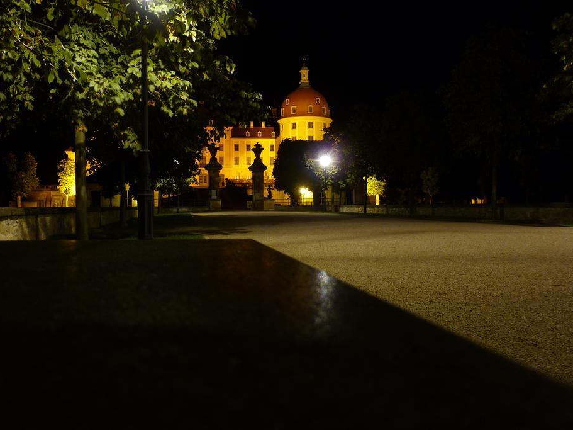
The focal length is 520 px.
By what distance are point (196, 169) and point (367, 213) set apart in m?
21.7

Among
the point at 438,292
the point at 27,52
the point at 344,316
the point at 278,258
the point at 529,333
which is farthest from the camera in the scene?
the point at 27,52

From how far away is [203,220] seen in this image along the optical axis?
28.3m

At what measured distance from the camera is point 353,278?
7.81 m

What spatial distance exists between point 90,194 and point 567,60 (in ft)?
204

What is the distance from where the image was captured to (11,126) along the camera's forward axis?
42.1 ft

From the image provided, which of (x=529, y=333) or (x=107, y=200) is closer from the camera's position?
(x=529, y=333)

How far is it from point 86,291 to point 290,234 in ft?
53.5

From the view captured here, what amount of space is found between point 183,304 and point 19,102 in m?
13.0

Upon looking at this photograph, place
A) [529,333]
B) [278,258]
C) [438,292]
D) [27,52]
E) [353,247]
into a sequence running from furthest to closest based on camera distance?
[353,247] → [27,52] → [438,292] → [529,333] → [278,258]

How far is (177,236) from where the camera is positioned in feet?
47.6

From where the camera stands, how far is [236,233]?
56.6 feet

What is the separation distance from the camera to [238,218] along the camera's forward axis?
3085 centimetres

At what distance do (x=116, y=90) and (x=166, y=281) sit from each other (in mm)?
9142

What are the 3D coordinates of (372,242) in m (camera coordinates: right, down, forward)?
(2.37, 0.77, 14.33)

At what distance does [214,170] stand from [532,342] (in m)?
55.8

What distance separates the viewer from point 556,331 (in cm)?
473

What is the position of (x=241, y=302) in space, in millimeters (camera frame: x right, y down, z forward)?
(-97, 191, 1123)

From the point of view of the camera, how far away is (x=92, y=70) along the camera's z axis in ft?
31.7

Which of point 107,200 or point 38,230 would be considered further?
point 107,200

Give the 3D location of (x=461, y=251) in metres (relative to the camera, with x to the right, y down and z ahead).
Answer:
(4.00, 0.83, 11.80)

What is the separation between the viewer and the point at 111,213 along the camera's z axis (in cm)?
2728

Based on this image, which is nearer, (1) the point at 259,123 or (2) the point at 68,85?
(2) the point at 68,85
